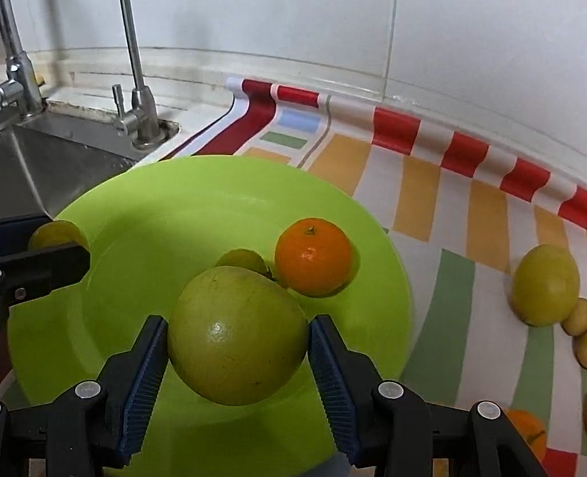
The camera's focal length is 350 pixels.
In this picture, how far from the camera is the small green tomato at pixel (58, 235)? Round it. 13 cm.
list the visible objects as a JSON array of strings ["black gripper fingers", "round green fruit", "orange fruit", "lime-green plate", "striped cloth", "metal sink", "faucets"]
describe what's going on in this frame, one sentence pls A black two-fingered gripper has a round green fruit between its fingers over a lime-green plate, on a striped cloth next to a sink.
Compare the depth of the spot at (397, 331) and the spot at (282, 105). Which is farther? The spot at (282, 105) sits farther back.
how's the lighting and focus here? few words evenly lit, reasonably sharp
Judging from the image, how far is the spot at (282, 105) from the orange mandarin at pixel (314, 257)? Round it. It comes to 22 cm.
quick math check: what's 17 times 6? 17 times 6 is 102.
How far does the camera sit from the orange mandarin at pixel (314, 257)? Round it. 17 cm, roughly.
